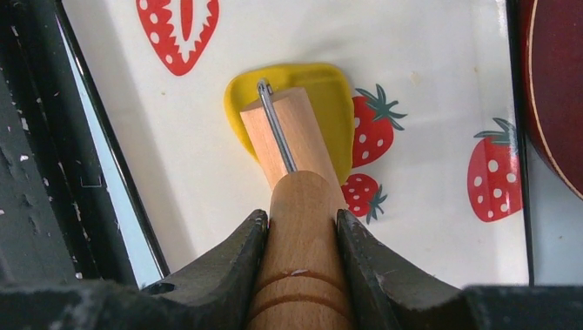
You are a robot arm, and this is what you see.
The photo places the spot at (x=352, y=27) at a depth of 239 mm.
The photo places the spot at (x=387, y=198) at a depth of 269 mm.
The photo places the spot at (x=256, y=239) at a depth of 105 mm.
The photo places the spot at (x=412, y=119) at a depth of 259 mm.
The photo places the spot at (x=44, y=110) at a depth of 236 mm.
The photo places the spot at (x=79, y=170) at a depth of 251 mm.
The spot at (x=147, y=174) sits 241 mm from the camera.
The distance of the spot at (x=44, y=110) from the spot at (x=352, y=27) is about 200 mm.
